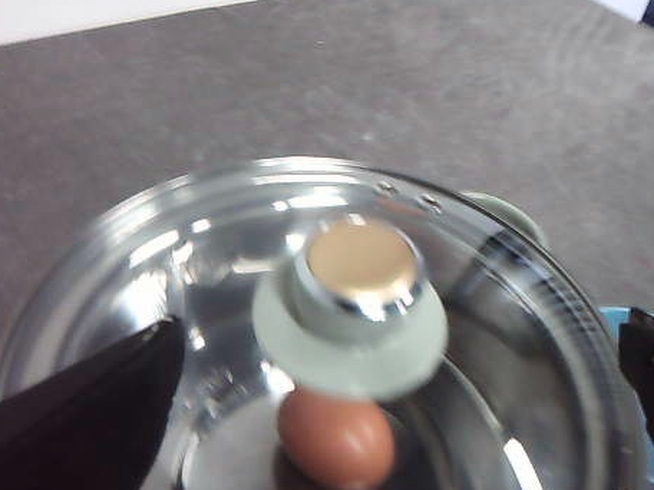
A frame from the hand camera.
Depth-wise, along the approach, the round sage-green knob at pixel 353,305 lies in front of the fingers by 8cm.
The round sage-green knob at pixel 353,305 is positioned to the gripper's left.
